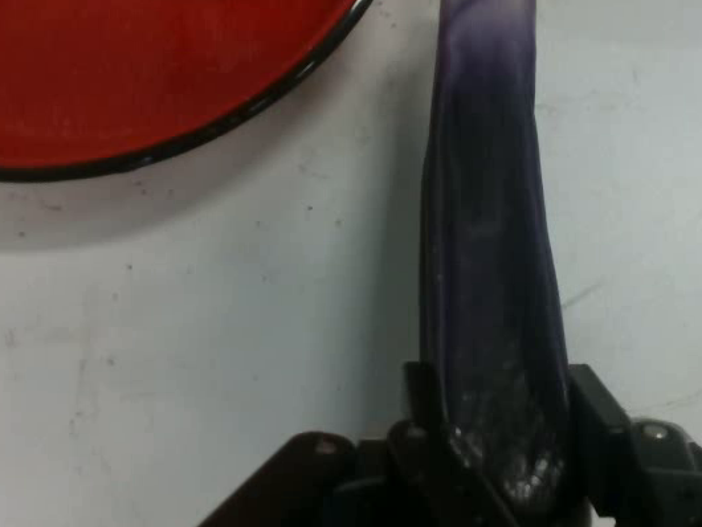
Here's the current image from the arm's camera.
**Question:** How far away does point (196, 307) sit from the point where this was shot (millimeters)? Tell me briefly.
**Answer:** The depth of point (196, 307) is 269 millimeters.

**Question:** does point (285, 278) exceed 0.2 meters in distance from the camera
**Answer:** Yes.

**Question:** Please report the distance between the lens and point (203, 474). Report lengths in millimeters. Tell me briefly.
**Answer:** In camera coordinates, point (203, 474) has a depth of 254 millimeters.

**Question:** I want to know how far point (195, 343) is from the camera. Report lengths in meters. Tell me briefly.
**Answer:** The depth of point (195, 343) is 0.266 meters.

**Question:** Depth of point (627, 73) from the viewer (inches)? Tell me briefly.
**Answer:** Point (627, 73) appears at a camera distance of 10.9 inches.

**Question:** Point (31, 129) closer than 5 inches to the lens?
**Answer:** No.

